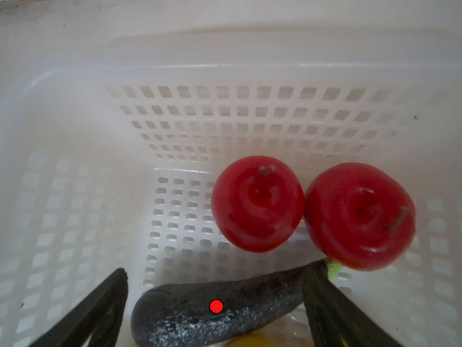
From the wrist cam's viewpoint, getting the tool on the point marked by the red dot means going down.
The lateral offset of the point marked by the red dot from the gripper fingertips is 0.002 m right.
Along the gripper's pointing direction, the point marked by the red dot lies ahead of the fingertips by 0.015 m.
